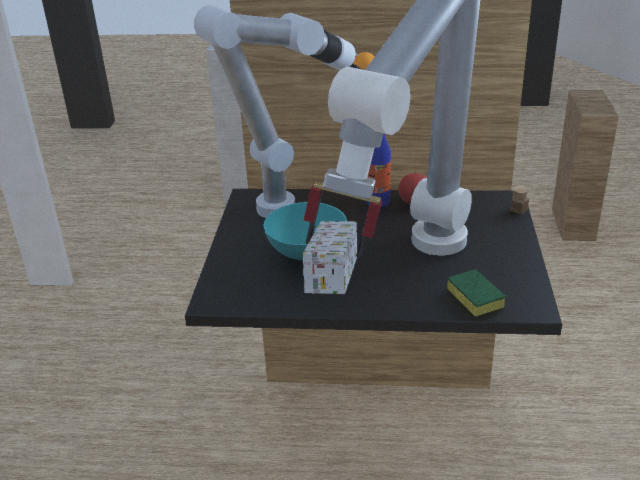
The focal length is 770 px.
> Where along the depth axis is the box located at (x=330, y=258), counting from the camera (meters)? Answer in JSON.
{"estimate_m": 1.25}
> I want to know how far the spot at pixel (x=418, y=236) is from the camera. (Unit: meters) Answer in JSON.
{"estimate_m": 1.71}
> I need the actual distance from the sponge located at (x=476, y=292) to the box located at (x=330, y=258), not the on-screen one. (Unit: meters) Answer in JSON.
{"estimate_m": 0.41}
